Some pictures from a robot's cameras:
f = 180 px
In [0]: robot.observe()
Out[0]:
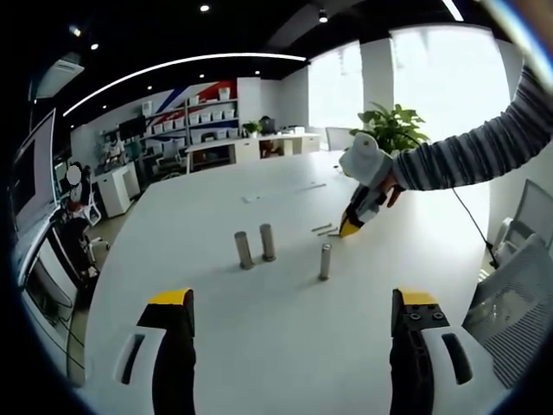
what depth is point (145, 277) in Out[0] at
approx. 0.25 m
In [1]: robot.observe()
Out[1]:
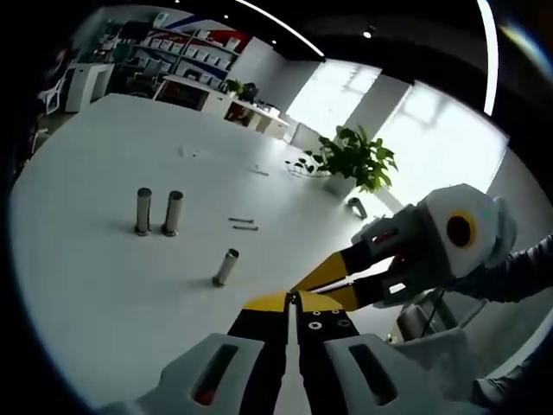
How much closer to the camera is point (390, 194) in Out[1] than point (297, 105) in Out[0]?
2.18 m
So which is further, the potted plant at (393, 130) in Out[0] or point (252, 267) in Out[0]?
the potted plant at (393, 130) in Out[0]
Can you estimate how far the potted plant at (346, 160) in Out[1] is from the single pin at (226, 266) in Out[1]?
approx. 0.73 m
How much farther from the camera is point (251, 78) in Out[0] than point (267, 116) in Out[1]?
1.44 m
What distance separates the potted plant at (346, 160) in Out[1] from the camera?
approx. 0.78 m
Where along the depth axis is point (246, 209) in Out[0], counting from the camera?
approx. 0.49 m
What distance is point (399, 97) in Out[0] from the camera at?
approx. 1.97 m
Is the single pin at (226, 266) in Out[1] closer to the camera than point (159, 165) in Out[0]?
yes
